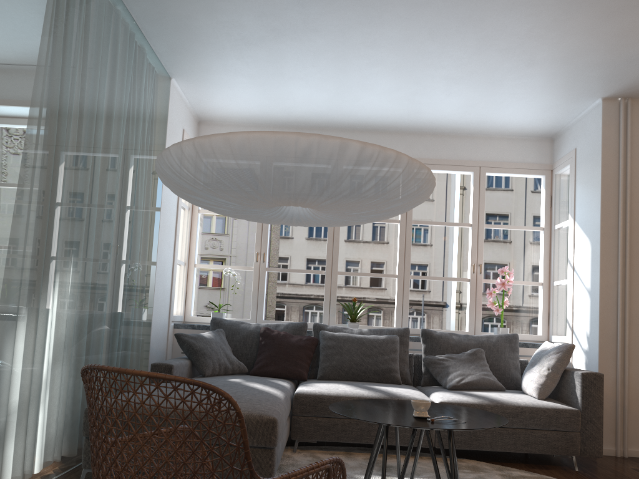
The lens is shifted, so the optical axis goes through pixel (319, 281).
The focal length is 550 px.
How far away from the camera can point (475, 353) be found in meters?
4.42

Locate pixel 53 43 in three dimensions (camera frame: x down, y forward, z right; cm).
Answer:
(-112, 261, -126)

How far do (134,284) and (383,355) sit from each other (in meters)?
1.96

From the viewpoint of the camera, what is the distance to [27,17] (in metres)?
2.38

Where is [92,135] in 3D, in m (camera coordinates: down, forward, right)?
(-0.82, 3.08, -1.27)

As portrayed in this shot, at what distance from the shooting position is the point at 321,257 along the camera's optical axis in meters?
61.6

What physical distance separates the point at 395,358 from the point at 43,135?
2.93 meters

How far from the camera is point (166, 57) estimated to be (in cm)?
411

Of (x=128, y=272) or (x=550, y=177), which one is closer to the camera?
(x=128, y=272)

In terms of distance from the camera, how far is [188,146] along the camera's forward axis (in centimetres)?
240

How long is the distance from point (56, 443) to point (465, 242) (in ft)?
178

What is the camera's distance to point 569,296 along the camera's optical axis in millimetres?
4795

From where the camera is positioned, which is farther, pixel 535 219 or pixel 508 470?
pixel 535 219

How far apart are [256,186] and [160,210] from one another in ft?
6.91

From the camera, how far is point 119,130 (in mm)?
3460

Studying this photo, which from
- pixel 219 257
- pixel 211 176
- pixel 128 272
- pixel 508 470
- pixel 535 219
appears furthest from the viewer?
pixel 219 257

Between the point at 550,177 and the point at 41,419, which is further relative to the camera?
the point at 550,177

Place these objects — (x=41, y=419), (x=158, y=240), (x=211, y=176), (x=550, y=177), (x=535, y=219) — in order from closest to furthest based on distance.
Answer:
(x=211, y=176) → (x=41, y=419) → (x=158, y=240) → (x=550, y=177) → (x=535, y=219)

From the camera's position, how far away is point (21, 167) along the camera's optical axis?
2399 millimetres

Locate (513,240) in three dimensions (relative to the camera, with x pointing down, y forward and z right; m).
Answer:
(-3.88, 52.84, 18.61)

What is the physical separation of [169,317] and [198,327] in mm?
288

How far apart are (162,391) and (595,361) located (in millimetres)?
3830

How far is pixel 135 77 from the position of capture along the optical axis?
12.1 ft
